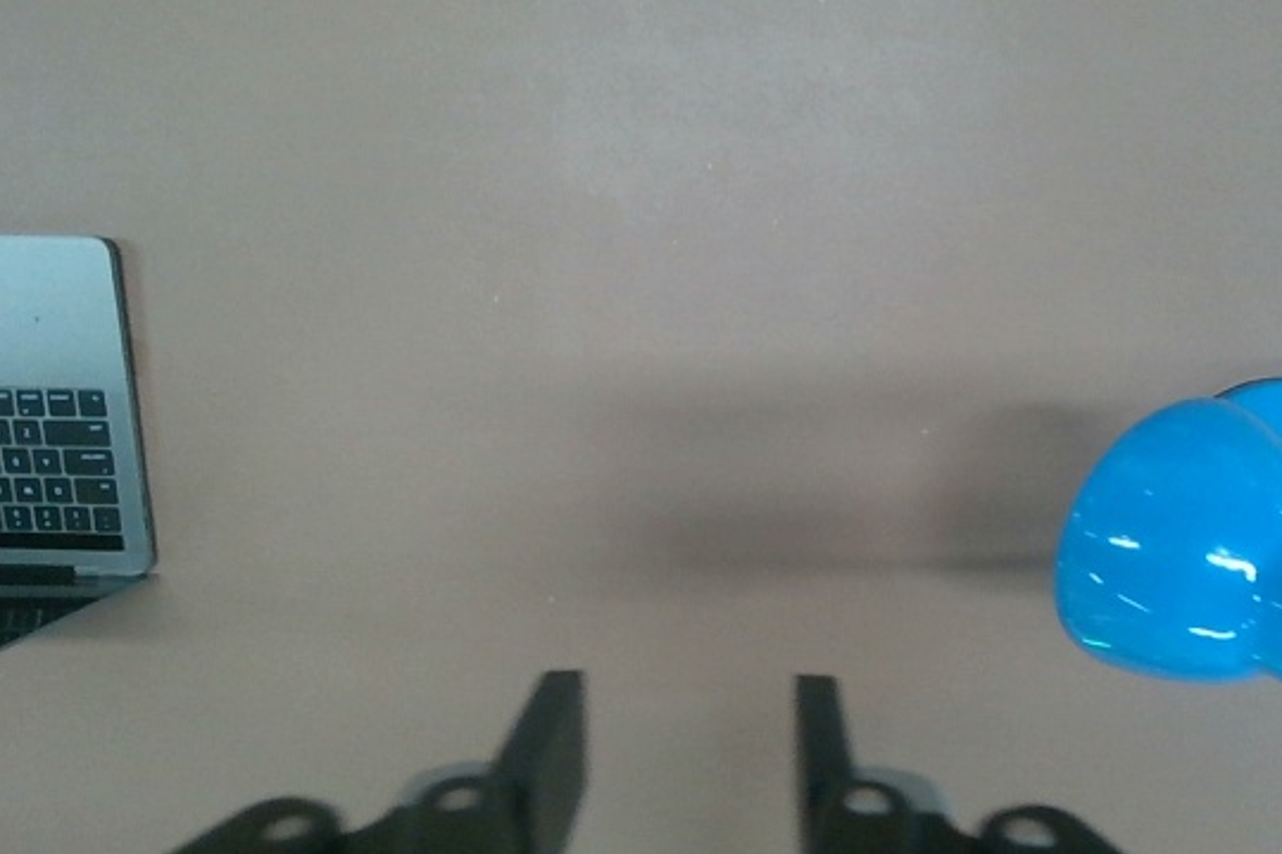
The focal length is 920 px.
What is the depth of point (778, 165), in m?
0.531
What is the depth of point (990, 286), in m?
0.542
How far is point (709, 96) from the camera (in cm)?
52.4
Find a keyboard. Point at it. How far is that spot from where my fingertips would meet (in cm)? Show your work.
Where the fingertips would meet: pixel (694, 729), depth ≈ 16.4 cm
Keyboard: pixel (53, 495), depth ≈ 57.0 cm
Ahead = object depth - fingertip depth = 57.0 - 16.4 = 40.6 cm
Right of the fingertips ≈ -42.8 cm
Down from the fingertips ≈ 0.4 cm
Distance = √(ahead² + right² + down²) = √(40.6² + (-42.8)² + 0.4²) = 59.0 cm
